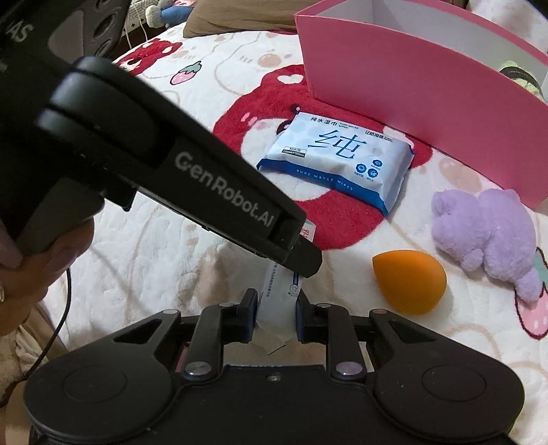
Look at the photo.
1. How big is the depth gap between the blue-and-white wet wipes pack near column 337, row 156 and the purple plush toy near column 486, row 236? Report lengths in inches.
2.2 inches
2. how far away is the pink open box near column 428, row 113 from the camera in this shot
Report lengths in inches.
7.0 inches
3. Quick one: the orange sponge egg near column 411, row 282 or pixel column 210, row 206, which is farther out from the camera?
the orange sponge egg near column 411, row 282
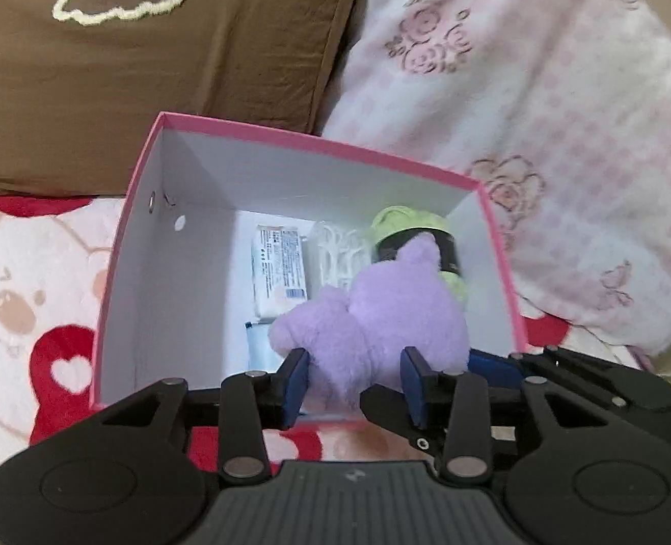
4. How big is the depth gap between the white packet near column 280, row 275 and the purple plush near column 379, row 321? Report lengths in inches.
5.9 inches
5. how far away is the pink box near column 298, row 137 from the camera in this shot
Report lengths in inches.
10.7 inches
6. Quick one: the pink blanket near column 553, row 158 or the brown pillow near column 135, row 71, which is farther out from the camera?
the pink blanket
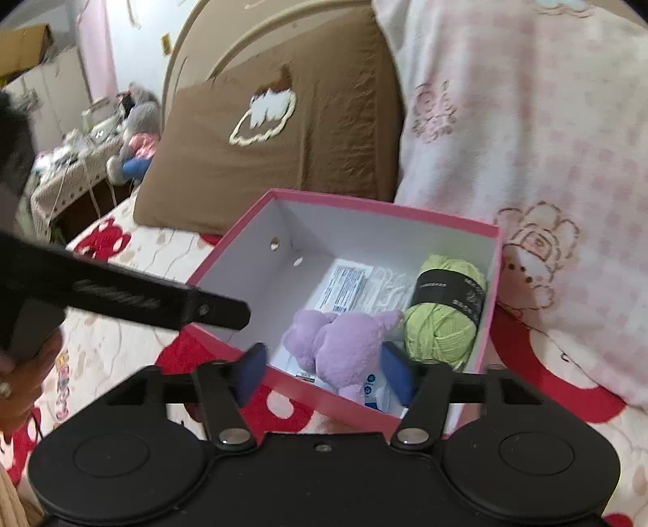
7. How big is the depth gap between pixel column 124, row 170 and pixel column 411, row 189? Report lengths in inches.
23.9 inches
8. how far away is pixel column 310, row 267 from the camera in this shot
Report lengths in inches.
16.7 inches
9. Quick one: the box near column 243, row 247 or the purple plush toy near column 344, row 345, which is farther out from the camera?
the box
